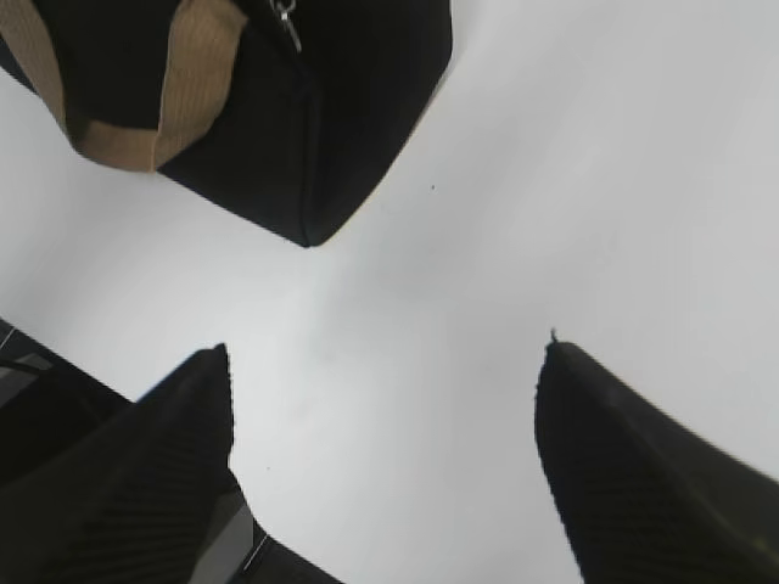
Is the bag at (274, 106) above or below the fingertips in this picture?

The bag at (274, 106) appears above the fingertips in the picture.

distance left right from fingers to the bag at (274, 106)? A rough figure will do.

42 millimetres to the left to line up with the bag at (274, 106).

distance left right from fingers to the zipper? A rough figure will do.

33 millimetres to the left to line up with the zipper.

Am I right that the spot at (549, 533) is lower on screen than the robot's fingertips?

Yes.

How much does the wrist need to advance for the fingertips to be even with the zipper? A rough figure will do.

I'd say 134 millimetres.

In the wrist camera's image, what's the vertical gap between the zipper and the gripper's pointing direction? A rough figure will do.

65 millimetres up relative to the gripper axis.

